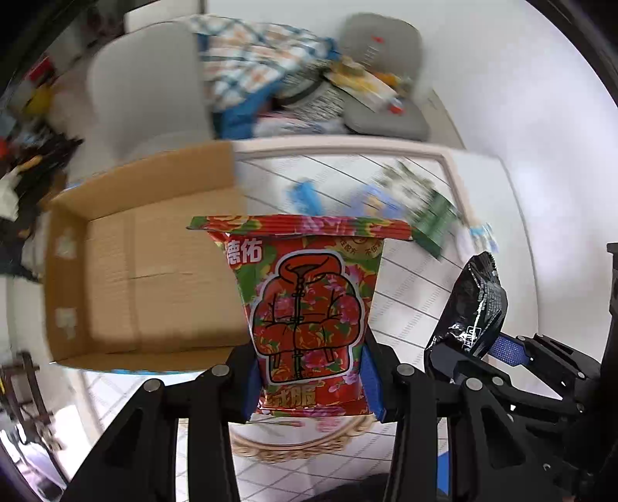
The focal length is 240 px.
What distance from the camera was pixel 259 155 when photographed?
374mm

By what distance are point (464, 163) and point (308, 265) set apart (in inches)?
23.77

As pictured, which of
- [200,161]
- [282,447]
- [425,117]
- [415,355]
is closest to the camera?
[200,161]

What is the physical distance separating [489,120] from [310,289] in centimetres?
93.6

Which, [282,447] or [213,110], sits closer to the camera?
[282,447]

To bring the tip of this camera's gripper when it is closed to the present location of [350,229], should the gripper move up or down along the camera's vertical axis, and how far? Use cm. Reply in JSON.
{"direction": "up", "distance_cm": 4.6}

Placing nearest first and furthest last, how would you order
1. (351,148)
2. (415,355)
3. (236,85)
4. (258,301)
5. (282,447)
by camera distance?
(258,301)
(282,447)
(415,355)
(351,148)
(236,85)

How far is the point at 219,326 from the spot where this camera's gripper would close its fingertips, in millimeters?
226

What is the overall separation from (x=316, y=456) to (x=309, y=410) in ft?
1.055

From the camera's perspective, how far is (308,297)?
0.293ft

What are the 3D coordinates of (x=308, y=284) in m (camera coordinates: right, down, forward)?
(-0.001, 0.008, 0.088)

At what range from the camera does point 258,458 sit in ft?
0.937

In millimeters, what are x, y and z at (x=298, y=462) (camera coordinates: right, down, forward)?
(-20, 336, 295)

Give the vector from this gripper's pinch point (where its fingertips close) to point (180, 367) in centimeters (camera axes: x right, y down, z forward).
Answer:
(-13.7, 7.6, 7.6)

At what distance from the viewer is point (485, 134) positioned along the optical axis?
584 millimetres

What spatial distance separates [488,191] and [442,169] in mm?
172

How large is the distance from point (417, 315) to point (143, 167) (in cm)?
48.0

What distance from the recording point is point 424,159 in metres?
0.441

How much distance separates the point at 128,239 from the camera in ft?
1.004

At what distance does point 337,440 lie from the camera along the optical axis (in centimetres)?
31.3

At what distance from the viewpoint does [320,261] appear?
0.086 metres

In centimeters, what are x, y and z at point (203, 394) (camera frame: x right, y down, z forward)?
(-3.5, 4.3, 6.3)

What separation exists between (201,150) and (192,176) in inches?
2.15

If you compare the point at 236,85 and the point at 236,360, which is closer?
the point at 236,360

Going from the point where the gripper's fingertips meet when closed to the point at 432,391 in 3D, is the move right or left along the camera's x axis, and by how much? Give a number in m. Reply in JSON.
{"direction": "right", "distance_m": 0.042}

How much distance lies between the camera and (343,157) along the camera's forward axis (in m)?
0.402

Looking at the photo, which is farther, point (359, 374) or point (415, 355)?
point (415, 355)
